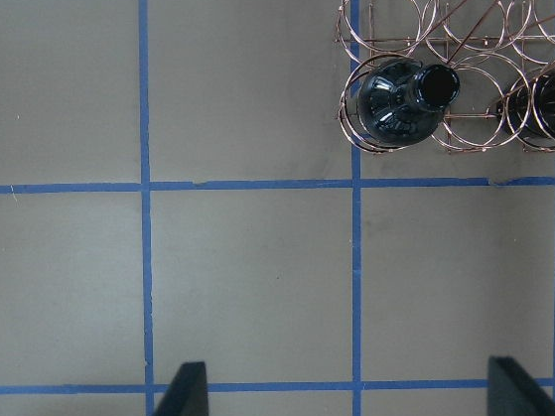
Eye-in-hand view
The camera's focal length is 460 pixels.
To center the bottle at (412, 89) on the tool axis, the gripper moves 5.2 cm right and 11.1 cm up.
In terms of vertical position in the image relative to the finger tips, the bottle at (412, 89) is further up.
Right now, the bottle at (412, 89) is 18.6 cm from the gripper tips.
